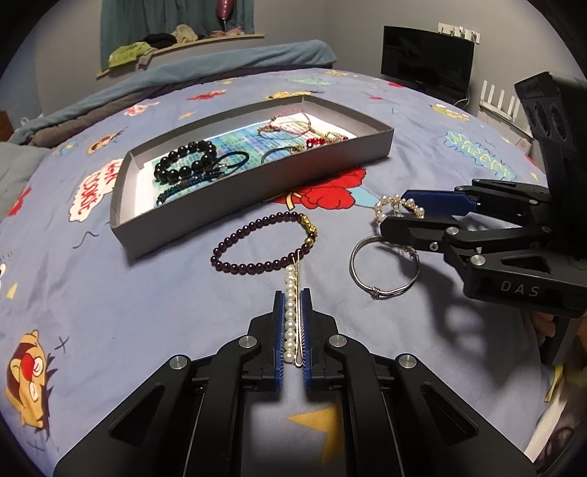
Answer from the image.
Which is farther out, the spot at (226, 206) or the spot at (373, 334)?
spot at (226, 206)
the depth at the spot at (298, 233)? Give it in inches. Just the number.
6.4
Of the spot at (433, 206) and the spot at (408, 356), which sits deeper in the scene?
spot at (433, 206)
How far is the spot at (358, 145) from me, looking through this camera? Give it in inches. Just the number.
8.0
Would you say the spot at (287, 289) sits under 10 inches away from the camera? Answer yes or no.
yes
